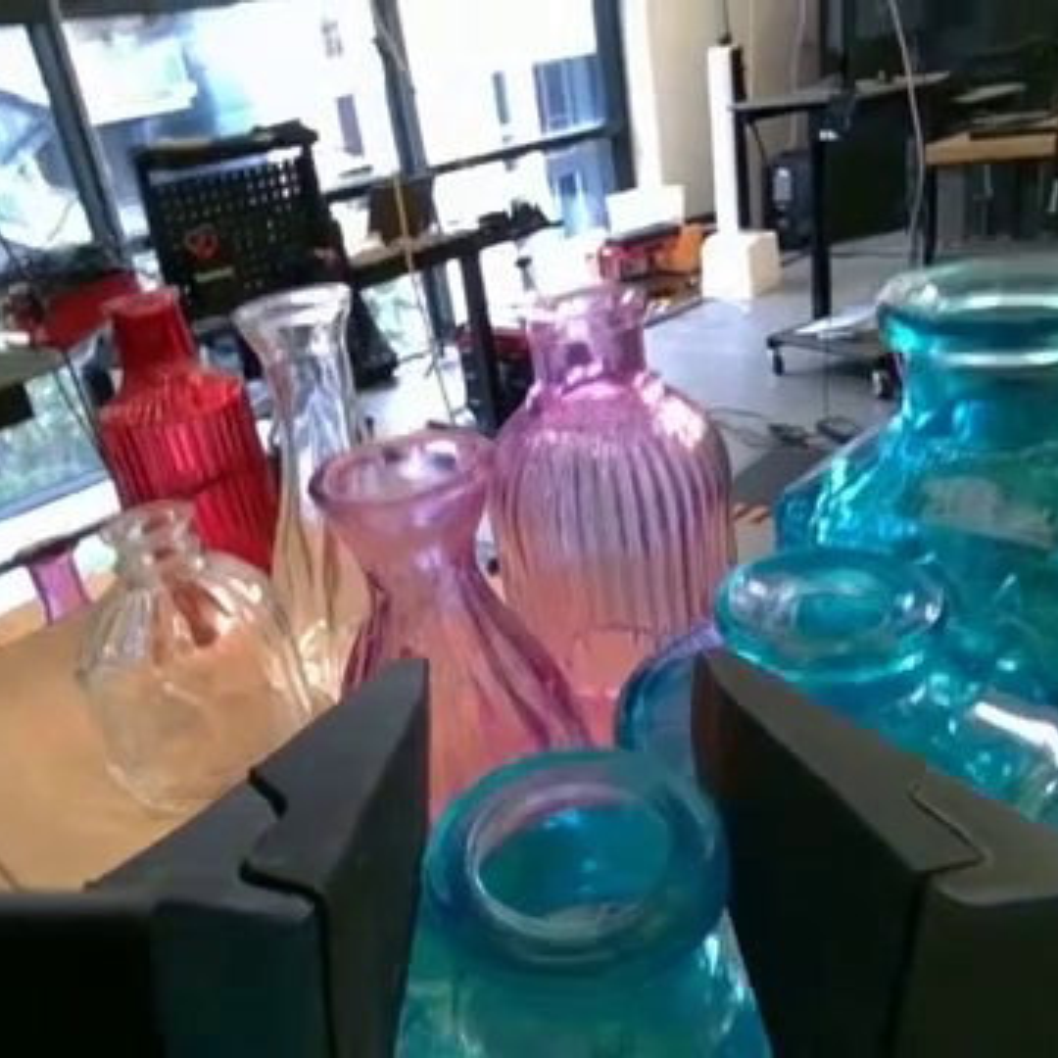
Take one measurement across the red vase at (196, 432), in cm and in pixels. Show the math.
Real size ≈ 5.6 cm
Opposite edges: (110, 458), (251, 416)
Size in pixels = √((251 - 110)² + (458 - 416)²) = 147 px
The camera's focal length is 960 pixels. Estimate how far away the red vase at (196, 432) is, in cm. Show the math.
Depth = focal length × real size / size in pixels = 960 × 5.6 / 147 = 36.6 cm
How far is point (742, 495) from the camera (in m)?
2.76
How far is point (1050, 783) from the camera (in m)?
0.14
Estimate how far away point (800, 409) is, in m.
3.23
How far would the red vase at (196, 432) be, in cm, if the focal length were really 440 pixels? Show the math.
Depth = focal length × real size / size in pixels = 440 × 5.6 / 147 = 16.8 cm
